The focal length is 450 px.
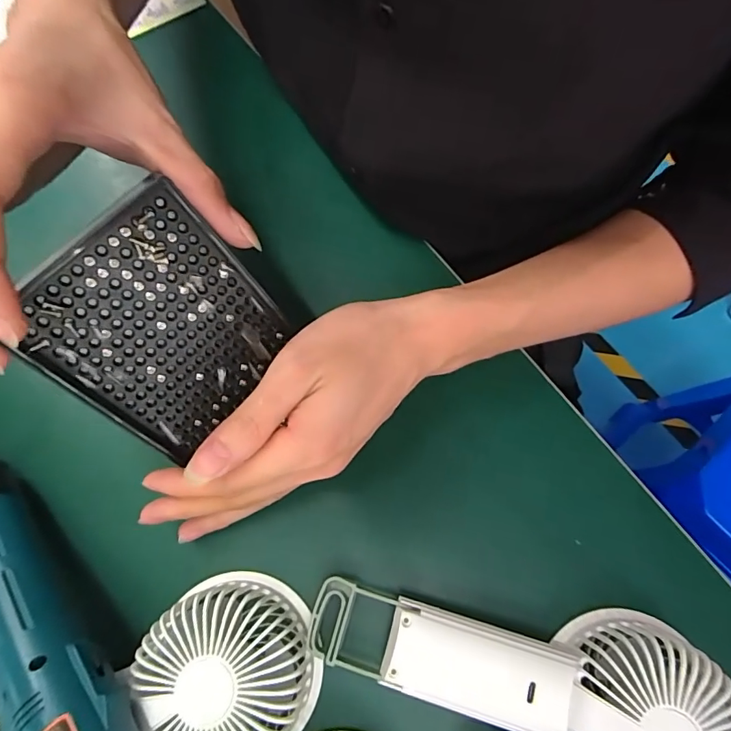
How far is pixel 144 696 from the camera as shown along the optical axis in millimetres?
198

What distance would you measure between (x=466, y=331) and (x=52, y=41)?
0.681ft

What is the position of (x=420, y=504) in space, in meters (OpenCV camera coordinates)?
(0.033, 0.085, 0.266)

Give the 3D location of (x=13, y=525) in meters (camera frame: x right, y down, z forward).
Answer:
(-0.182, 0.084, 0.236)

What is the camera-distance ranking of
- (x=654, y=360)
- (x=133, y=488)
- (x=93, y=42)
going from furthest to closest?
1. (x=654, y=360)
2. (x=133, y=488)
3. (x=93, y=42)

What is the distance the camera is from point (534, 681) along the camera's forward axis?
19.4 centimetres

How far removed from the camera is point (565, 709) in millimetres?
187

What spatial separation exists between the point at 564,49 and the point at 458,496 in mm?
222

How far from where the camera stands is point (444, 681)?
20.0 cm

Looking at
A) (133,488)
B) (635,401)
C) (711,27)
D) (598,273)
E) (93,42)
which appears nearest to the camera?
(711,27)

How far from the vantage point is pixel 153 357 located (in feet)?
0.70

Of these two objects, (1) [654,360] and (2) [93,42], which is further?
(1) [654,360]

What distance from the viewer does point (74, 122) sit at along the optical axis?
0.595 feet

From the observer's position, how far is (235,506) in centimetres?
22.6

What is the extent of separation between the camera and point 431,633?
0.680 feet

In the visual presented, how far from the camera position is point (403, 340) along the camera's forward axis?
22.5 centimetres

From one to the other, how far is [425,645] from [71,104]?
26.9cm

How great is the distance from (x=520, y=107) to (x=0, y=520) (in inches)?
12.84

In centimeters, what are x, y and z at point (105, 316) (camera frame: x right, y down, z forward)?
(-11.0, -2.0, 19.9)

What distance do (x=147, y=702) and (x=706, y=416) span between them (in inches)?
39.30

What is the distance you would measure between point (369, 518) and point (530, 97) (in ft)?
0.75

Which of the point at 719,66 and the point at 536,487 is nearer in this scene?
the point at 719,66

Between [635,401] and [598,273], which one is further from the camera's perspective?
[635,401]
